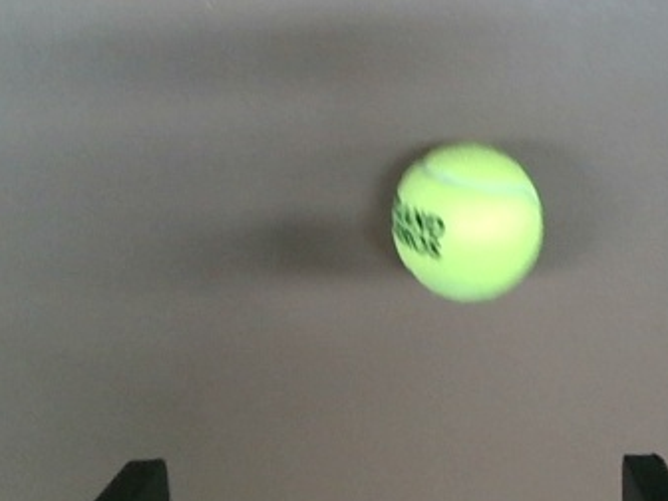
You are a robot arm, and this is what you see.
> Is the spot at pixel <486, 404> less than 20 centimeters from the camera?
no
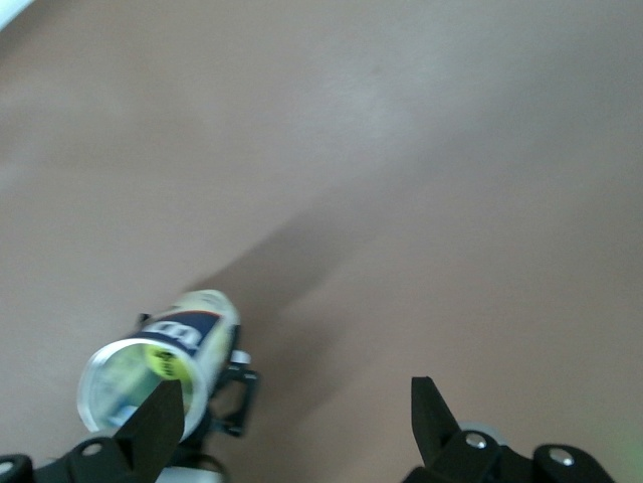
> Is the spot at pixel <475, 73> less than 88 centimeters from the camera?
yes
